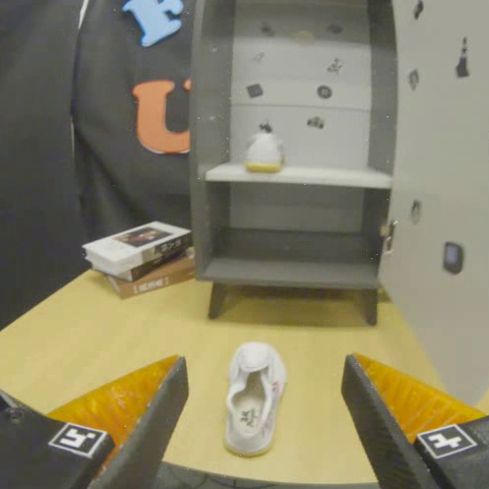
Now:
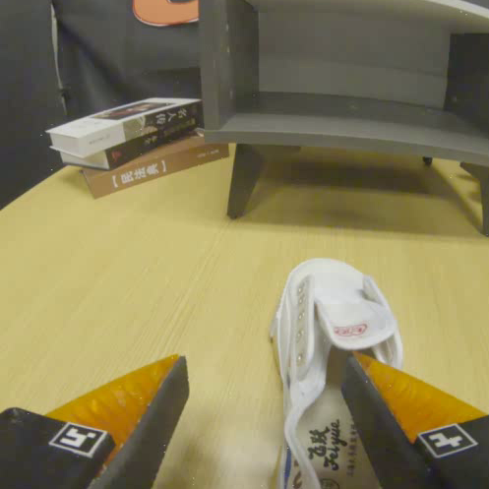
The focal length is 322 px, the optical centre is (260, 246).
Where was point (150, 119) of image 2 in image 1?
[157, 248]
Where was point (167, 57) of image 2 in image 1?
[165, 185]
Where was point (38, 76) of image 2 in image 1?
[62, 183]
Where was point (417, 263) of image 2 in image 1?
[316, 345]
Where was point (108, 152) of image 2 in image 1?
[132, 271]
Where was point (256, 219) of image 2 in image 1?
[225, 319]
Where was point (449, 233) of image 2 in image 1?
[344, 325]
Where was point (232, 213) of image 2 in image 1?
[211, 315]
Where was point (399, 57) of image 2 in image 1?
[327, 199]
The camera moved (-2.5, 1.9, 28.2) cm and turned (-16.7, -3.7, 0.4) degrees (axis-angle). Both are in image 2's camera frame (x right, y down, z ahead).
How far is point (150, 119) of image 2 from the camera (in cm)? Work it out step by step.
Same point in image 1: (157, 248)
Lens distortion: too large to triangulate
Depth by eye ≈ 45.3 cm
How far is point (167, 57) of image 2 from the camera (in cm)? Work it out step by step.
Same point in image 1: (165, 185)
Lens distortion: too large to triangulate
Depth by eye ≈ 64.1 cm
